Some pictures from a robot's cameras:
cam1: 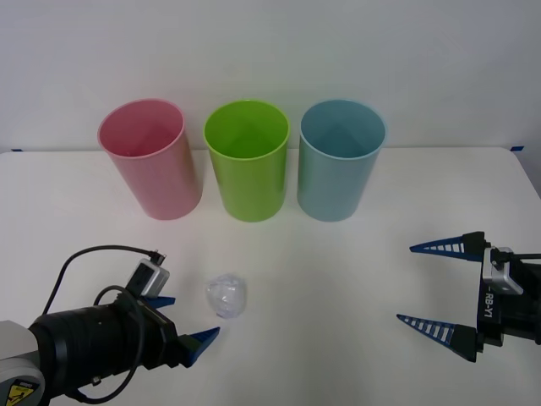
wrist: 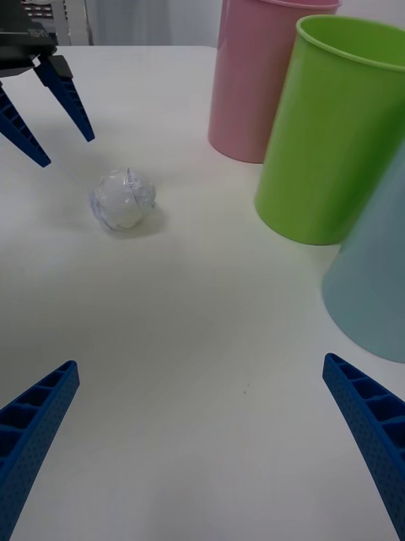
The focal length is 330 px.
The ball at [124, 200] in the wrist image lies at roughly 37.2cm from the camera.
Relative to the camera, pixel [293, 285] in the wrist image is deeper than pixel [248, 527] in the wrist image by 15.5cm.
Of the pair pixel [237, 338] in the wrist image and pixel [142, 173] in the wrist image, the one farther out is pixel [142, 173] in the wrist image.
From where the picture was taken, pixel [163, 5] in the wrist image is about 113.6cm away.
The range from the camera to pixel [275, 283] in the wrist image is 39.4cm.
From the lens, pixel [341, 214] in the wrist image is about 40.9cm away.
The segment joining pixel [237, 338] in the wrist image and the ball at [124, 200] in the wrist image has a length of 19.4cm.
